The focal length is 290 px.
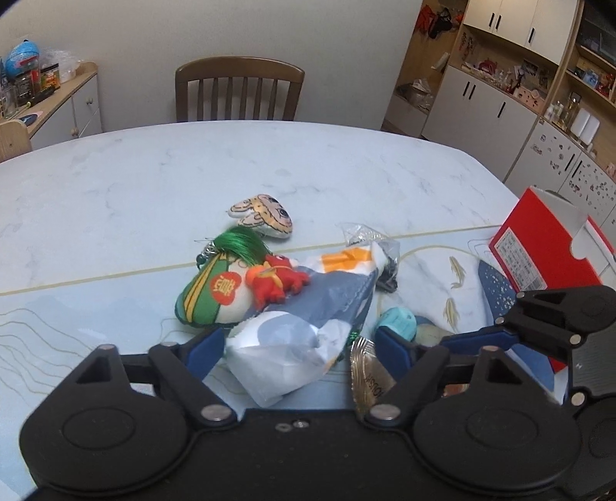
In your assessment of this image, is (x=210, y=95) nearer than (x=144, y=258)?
No

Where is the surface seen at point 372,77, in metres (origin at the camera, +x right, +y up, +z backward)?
(0.313, 0.837, -1.074)

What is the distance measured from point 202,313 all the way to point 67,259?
16.2cm

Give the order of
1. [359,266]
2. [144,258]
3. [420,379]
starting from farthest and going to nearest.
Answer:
[144,258] > [359,266] > [420,379]

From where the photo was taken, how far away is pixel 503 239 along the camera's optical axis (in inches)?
12.46

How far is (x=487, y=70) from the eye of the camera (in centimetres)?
171.3

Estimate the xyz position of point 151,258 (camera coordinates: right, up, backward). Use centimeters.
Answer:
(-13.1, 0.5, -22.5)

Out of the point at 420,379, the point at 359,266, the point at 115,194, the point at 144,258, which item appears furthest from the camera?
the point at 115,194

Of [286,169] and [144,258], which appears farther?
[286,169]

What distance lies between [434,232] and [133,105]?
1065 mm

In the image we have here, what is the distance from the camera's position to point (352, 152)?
1.415ft

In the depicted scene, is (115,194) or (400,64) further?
(400,64)

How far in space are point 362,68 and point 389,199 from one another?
1.026 metres

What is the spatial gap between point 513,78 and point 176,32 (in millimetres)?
2521

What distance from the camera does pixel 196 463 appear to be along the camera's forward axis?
1.66 inches

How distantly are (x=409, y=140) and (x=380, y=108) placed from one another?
2.783 feet

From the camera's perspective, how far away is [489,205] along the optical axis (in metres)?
0.438

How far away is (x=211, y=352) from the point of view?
12.3cm

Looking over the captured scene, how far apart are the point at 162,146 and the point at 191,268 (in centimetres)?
23.1

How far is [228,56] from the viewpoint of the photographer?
2.446 ft

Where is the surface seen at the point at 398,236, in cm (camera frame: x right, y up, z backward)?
(10.8, 3.1, -31.1)

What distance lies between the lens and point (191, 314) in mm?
170

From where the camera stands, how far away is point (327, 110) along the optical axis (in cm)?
114.3
